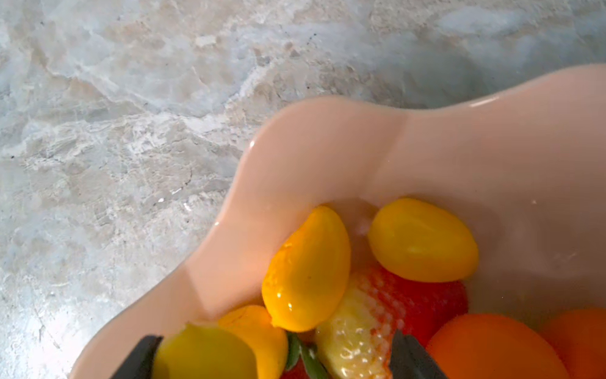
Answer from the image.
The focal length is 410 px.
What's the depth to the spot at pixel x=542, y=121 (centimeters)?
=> About 13.6cm
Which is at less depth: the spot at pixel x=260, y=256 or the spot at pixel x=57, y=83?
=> The spot at pixel x=260, y=256
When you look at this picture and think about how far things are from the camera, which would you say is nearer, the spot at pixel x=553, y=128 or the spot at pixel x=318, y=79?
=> The spot at pixel x=553, y=128
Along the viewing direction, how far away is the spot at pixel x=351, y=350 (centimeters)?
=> About 14.5cm
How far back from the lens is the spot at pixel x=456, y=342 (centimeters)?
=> About 13.4cm
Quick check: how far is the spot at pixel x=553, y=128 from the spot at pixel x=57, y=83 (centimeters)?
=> About 21.5cm
